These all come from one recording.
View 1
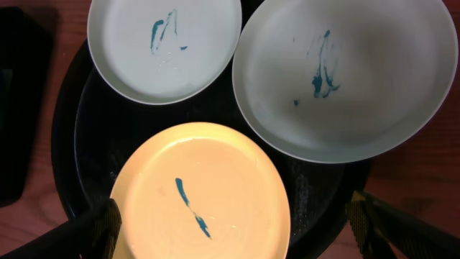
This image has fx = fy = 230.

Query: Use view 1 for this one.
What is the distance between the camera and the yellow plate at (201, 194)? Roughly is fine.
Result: About 240 mm.
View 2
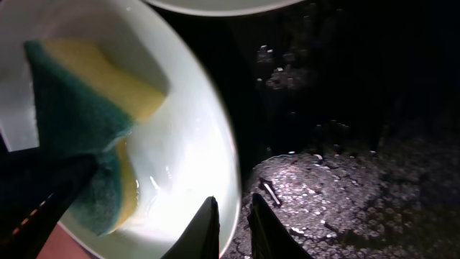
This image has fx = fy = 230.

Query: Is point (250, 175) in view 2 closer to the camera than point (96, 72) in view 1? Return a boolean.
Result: True
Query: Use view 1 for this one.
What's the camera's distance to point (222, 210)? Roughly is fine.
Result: About 232 mm.
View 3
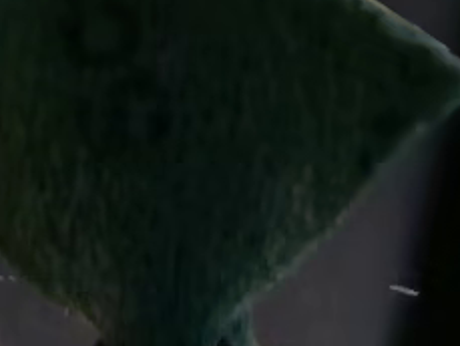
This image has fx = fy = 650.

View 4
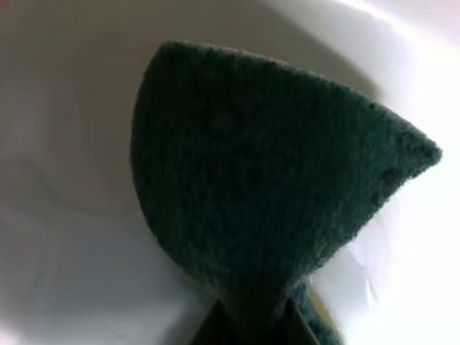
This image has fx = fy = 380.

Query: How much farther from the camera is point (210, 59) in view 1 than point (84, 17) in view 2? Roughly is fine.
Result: 135 mm.
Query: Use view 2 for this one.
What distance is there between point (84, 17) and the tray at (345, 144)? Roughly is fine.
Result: About 148 mm.
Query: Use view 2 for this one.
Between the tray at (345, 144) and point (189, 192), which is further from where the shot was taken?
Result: Point (189, 192).
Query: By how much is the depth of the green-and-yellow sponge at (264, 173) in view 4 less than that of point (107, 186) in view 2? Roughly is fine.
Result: 68 mm.
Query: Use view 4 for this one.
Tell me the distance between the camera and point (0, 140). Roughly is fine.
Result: About 97 mm.
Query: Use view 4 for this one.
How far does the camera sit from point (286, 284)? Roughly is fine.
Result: About 76 mm.
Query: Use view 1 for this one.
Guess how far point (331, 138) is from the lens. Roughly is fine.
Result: About 218 mm.
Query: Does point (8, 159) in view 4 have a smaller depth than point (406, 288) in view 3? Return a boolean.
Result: True
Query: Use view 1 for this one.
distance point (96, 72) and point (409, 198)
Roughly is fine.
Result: About 377 mm.
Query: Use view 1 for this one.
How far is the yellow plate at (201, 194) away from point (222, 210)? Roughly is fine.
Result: About 27 mm.
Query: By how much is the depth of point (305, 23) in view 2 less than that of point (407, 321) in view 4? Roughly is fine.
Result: 25 mm.
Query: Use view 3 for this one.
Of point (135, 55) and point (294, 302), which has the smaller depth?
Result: Point (135, 55).
